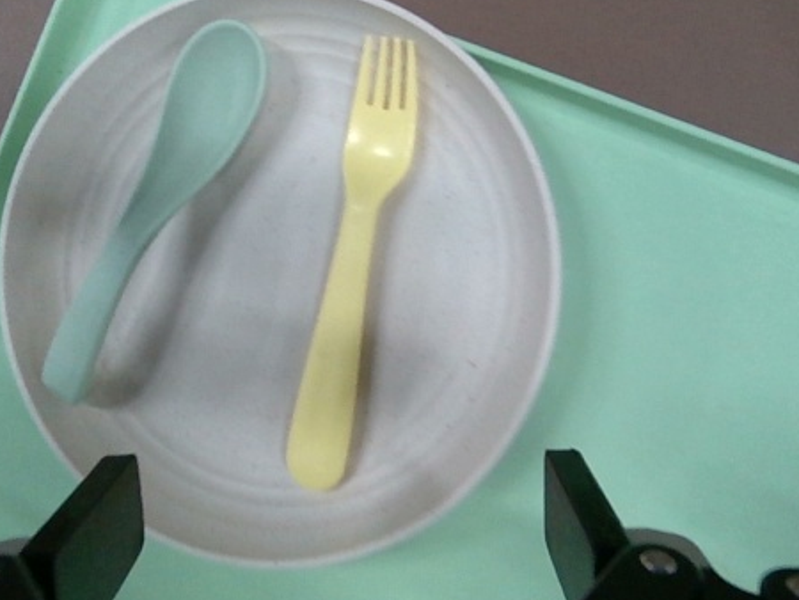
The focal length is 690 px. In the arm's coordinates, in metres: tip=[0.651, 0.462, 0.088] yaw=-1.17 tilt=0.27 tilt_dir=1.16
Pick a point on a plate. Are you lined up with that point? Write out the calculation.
Plate: at (201, 361)
Spot straight below the gripper: (398, 405)
Error right in the image: about -0.073 m
Error up in the image: about 0.015 m
Image right, in the arm's axes = (cos(yaw), sin(yaw)) = (cos(-1.17), sin(-1.17)) = (0.390, -0.921)
Image up, in the arm's axes = (-sin(yaw), cos(yaw)) = (0.921, 0.390)
Move = error right * image right + error up * image up = -0.073 * (0.390, -0.921) + 0.015 * (0.921, 0.390) = (-0.015, 0.073) m
Target = tip + move = (0.651, 0.462) + (-0.015, 0.073) = (0.636, 0.535) m
Distance to move = sqrt((-0.015)^2 + 0.073^2) = 0.075 m
Lined up (within 0.02 m)? 0.075 >= 0.02, so no
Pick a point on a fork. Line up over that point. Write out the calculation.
Fork: at (382, 116)
Spot straight below the gripper: (398, 405)
Error right in the image: about -0.002 m
Error up in the image: about 0.100 m
Image right, in the arm's axes = (cos(yaw), sin(yaw)) = (cos(-1.17), sin(-1.17)) = (0.390, -0.921)
Image up, in the arm's axes = (-sin(yaw), cos(yaw)) = (0.921, 0.390)
Move = error right * image right + error up * image up = -0.002 * (0.390, -0.921) + 0.100 * (0.921, 0.390) = (0.091, 0.041) m
Target = tip + move = (0.651, 0.462) + (0.091, 0.041) = (0.742, 0.503) m
Distance to move = sqrt(0.091^2 + 0.041^2) = 0.100 m
Lined up before the move (within 0.02 m)? 0.100 >= 0.02, so no
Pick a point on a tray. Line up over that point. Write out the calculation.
Tray: at (750, 382)
Spot straight below the gripper: (398, 405)
Error right in the image: about 0.117 m
Error up in the image: about 0.008 m
Image right, in the arm's axes = (cos(yaw), sin(yaw)) = (cos(-1.17), sin(-1.17)) = (0.390, -0.921)
Image up, in the arm's axes = (-sin(yaw), cos(yaw)) = (0.921, 0.390)
Move = error right * image right + error up * image up = 0.117 * (0.390, -0.921) + 0.008 * (0.921, 0.390) = (0.053, -0.105) m
Target = tip + move = (0.651, 0.462) + (0.053, -0.105) = (0.704, 0.357) m
Distance to move = sqrt(0.053^2 + (-0.105)^2) = 0.118 m
Lined up before the move (within 0.02 m)? 0.118 >= 0.02, so no
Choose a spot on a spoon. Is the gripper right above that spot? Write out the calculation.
Spoon: at (217, 86)
Spot straight below the gripper: (398, 405)
Error right in the image: about -0.061 m
Error up in the image: about 0.113 m
Image right, in the arm's axes = (cos(yaw), sin(yaw)) = (cos(-1.17), sin(-1.17)) = (0.390, -0.921)
Image up, in the arm's axes = (-sin(yaw), cos(yaw)) = (0.921, 0.390)
Move = error right * image right + error up * image up = -0.061 * (0.390, -0.921) + 0.113 * (0.921, 0.390) = (0.080, 0.100) m
Target = tip + move = (0.651, 0.462) + (0.080, 0.100) = (0.731, 0.562) m
Distance to move = sqrt(0.080^2 + 0.100^2) = 0.128 m
Lined up (within 0.02 m)? 0.128 >= 0.02, so no
